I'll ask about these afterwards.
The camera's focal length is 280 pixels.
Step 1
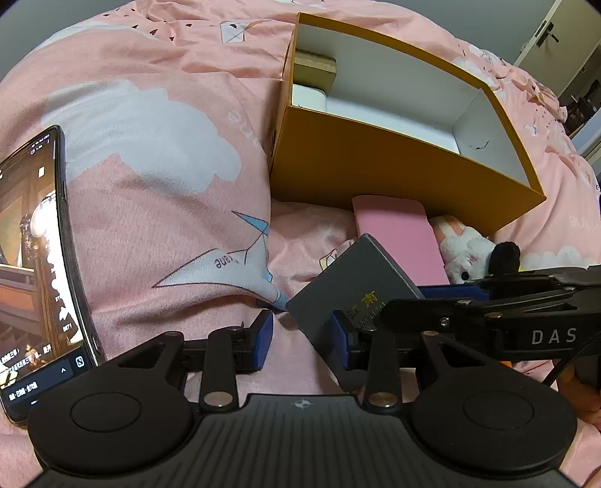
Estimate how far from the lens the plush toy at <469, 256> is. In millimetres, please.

212

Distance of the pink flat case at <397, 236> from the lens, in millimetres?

232

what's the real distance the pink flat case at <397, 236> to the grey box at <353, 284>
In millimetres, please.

90

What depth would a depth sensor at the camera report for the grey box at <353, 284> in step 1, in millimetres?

167

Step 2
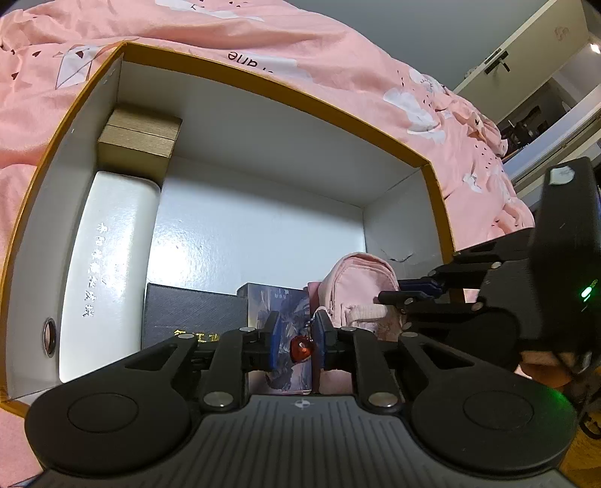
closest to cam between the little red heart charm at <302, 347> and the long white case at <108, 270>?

long white case

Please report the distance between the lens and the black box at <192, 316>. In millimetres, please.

173

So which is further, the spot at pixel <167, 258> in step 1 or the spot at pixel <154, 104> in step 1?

spot at pixel <154, 104> in step 1

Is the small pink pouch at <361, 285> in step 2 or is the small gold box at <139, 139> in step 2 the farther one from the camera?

small pink pouch

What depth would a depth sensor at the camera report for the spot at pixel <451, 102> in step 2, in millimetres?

864

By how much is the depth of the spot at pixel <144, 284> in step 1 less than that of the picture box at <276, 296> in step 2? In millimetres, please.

115

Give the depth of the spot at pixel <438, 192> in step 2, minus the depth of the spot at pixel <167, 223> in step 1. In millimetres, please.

124

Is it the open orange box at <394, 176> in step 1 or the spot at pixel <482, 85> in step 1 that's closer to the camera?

open orange box at <394, 176> in step 1

